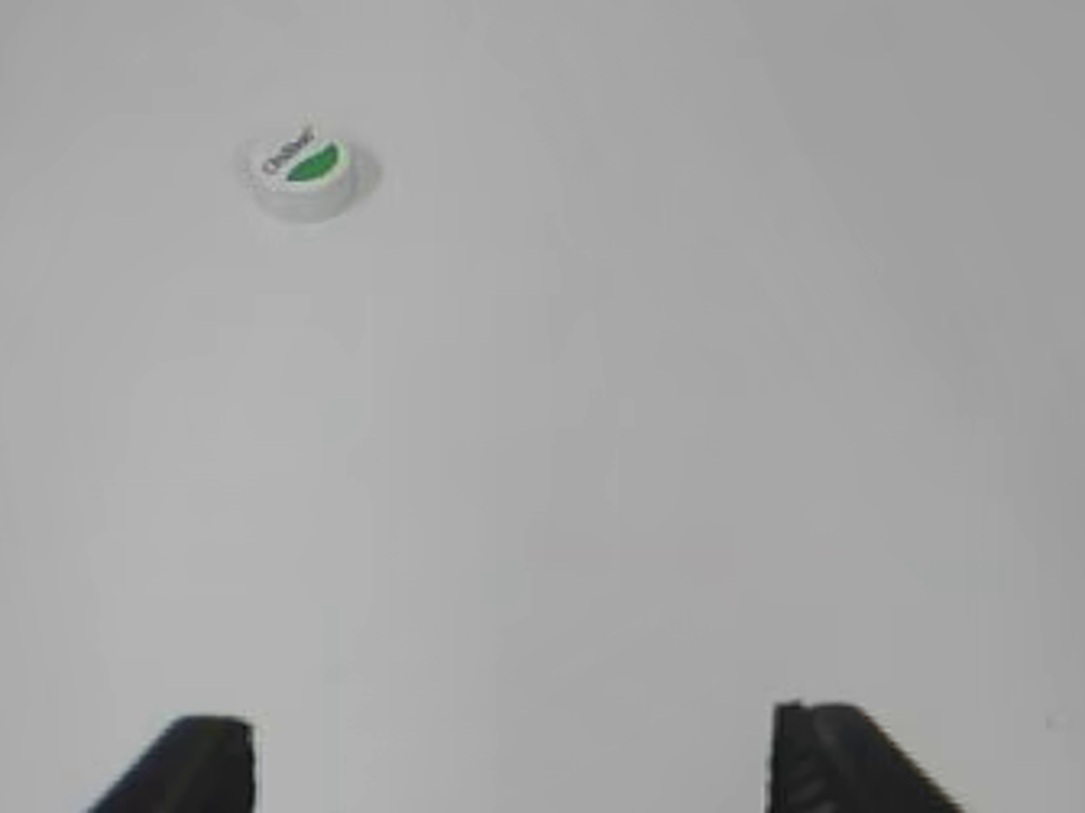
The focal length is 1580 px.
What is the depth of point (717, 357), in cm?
44.8
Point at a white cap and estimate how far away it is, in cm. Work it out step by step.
Position in the image: (302, 173)
Edges: (258, 190), (353, 159)
Span in the image = sqrt((353 - 258)^2 + (190 - 159)^2) = 100 px
True span: about 3.0 cm
Distance from the camera = focal length * true span / span in the image = 1580 * 3.0 / 100 = 47.4 cm
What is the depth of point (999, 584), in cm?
40.9
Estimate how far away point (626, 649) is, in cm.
39.0
